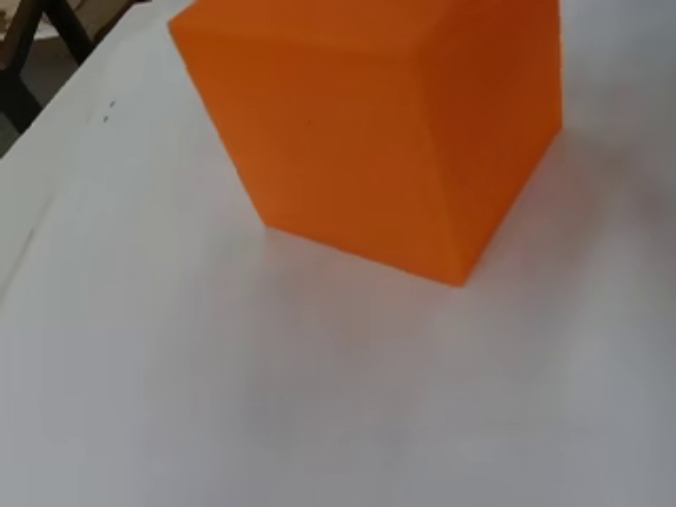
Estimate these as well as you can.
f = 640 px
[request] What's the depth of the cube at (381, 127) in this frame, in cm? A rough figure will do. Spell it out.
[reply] ten centimetres
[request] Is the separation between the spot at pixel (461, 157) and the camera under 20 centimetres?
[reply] yes
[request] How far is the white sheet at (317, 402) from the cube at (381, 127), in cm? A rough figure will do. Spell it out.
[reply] five centimetres
